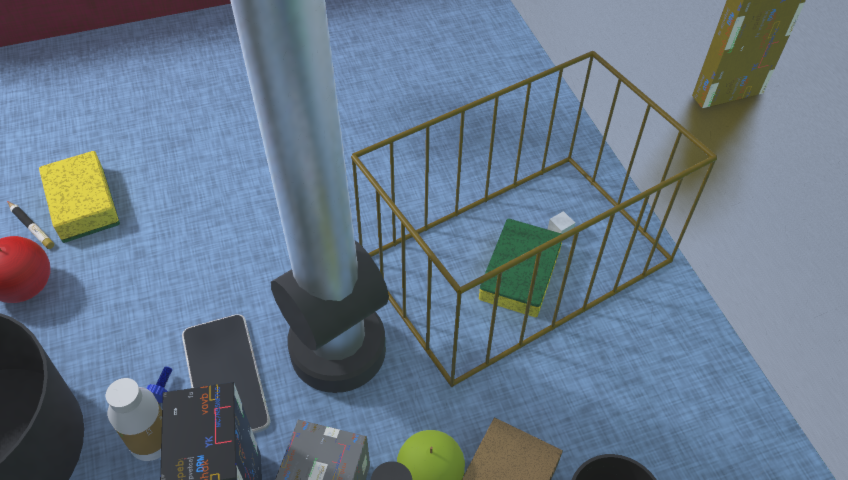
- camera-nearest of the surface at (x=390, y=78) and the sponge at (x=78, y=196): the sponge at (x=78, y=196)
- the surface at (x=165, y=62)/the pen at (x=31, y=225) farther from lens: the surface at (x=165, y=62)
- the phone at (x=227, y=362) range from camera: 874 mm
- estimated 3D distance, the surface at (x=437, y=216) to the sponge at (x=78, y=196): 448 mm
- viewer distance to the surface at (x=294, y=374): 875 mm
